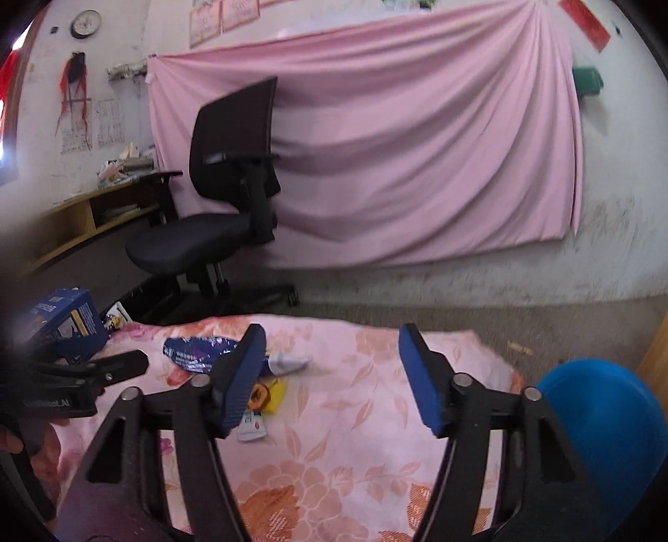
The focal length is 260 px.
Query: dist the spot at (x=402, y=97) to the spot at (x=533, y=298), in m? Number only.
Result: 1.051
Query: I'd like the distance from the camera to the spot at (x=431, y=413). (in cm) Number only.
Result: 6.8
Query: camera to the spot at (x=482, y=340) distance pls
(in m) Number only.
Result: 0.842
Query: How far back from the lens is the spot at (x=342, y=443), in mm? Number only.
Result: 149
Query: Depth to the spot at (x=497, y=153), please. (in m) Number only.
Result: 0.689
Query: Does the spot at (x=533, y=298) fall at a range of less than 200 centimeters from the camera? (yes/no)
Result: Yes.
